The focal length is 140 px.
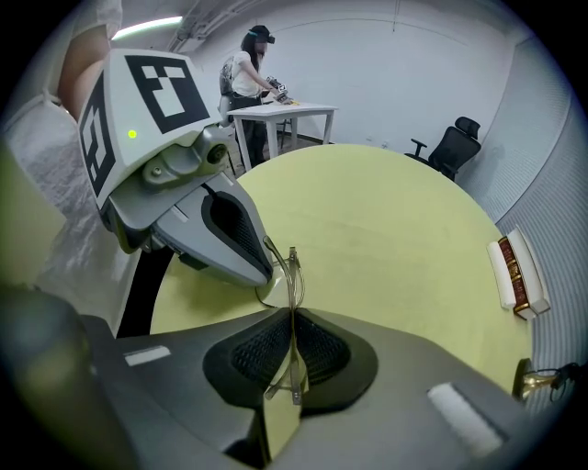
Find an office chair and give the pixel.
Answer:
[450, 146]

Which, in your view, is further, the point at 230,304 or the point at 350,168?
the point at 350,168

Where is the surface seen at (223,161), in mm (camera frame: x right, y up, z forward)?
(-60, 65, 103)

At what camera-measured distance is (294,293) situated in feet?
0.466

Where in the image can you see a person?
[249,65]

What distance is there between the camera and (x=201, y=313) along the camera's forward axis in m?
0.126

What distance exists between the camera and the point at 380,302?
135 millimetres

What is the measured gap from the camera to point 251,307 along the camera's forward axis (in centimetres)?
13.5

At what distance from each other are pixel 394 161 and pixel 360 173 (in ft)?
0.709

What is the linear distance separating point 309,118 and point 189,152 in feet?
9.923

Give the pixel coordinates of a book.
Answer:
[514, 272]

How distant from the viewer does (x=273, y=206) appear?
8.86 inches

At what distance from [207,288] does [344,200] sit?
0.820 ft

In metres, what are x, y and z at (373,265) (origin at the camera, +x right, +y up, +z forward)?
(0.103, -0.038, 0.162)

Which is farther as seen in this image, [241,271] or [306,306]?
[306,306]

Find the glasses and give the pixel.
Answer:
(291, 275)

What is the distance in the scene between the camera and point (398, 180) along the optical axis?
0.295 m

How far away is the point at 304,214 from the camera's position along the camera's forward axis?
0.214m

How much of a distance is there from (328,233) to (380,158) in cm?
38.3

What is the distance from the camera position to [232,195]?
0.401 ft

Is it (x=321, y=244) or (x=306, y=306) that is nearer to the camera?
(x=306, y=306)
